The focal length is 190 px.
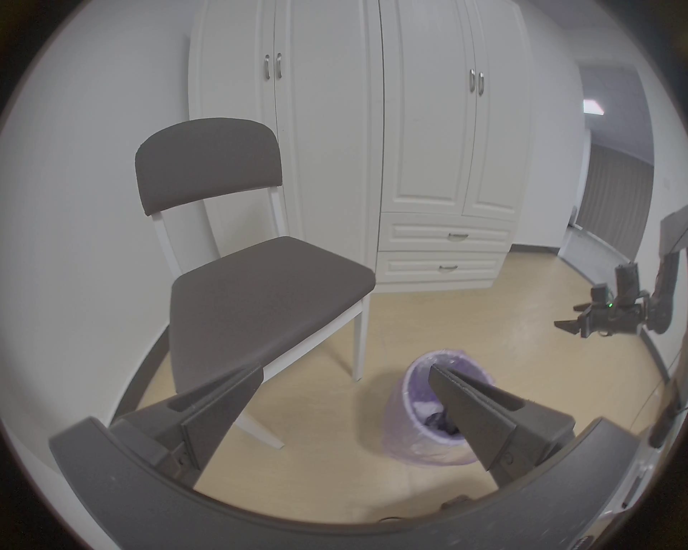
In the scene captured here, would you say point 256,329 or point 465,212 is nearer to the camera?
point 256,329

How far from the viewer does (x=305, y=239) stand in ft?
2.70

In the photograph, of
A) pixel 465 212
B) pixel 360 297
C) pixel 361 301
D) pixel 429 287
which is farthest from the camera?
pixel 429 287

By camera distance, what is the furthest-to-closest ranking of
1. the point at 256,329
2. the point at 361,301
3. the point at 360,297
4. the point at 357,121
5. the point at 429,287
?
1. the point at 429,287
2. the point at 357,121
3. the point at 361,301
4. the point at 360,297
5. the point at 256,329

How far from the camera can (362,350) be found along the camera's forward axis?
20.03 inches

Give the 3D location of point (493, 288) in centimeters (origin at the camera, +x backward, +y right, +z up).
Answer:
(-101.0, 99.0, -7.8)

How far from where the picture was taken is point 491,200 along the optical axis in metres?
0.71

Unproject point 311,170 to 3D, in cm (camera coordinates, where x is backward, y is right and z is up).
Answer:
(-66.0, -12.3, 41.3)

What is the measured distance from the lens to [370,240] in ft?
2.72

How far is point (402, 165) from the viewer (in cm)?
65.1

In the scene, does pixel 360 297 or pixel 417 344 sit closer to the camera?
pixel 360 297

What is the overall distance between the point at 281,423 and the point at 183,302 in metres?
0.46

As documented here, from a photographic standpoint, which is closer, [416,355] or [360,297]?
[360,297]

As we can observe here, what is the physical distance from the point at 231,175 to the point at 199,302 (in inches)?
12.86

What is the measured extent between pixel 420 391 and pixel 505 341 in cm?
62.6

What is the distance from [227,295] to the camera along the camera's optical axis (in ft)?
1.03

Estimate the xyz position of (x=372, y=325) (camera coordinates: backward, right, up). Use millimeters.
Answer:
(-827, 134, -224)

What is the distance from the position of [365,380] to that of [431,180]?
2.715ft

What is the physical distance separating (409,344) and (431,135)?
2.805 feet

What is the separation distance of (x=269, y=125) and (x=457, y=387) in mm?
849

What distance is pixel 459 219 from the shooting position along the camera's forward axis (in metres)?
0.77

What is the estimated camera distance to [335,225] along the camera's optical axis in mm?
791

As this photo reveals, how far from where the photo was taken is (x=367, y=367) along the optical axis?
0.64 m
